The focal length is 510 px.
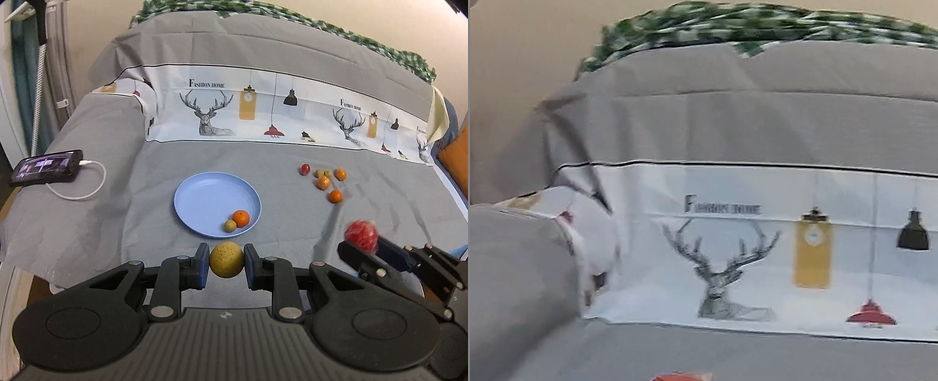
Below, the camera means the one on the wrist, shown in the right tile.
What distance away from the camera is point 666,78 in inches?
35.24

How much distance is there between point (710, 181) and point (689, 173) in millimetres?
39

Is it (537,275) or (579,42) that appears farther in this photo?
(579,42)

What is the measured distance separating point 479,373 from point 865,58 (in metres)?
0.744

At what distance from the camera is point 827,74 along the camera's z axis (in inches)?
32.80

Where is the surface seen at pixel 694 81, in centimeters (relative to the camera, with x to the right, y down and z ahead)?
(-1.5, -19.1, 88.1)

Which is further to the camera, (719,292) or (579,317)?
(719,292)

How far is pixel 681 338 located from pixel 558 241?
8.90 inches

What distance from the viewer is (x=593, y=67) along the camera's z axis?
992mm

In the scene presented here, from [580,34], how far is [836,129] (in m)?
0.594

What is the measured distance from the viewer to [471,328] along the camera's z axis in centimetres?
49.3

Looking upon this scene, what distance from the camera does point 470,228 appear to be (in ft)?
2.233

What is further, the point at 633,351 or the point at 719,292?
the point at 719,292

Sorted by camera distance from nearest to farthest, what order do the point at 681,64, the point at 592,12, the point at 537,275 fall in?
the point at 537,275 → the point at 681,64 → the point at 592,12

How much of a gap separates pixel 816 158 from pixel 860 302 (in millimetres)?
242

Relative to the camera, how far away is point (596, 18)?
1.060 meters

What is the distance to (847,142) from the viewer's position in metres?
0.816

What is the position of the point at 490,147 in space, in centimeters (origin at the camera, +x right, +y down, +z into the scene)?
(-52.1, -12.3, 119.6)

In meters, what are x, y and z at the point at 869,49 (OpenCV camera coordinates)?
(0.280, -0.251, 0.830)

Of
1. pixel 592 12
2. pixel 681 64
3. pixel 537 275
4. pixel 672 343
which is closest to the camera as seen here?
pixel 537 275

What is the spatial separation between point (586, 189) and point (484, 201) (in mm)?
470

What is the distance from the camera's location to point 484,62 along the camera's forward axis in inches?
45.42

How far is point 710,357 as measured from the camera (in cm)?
66.3
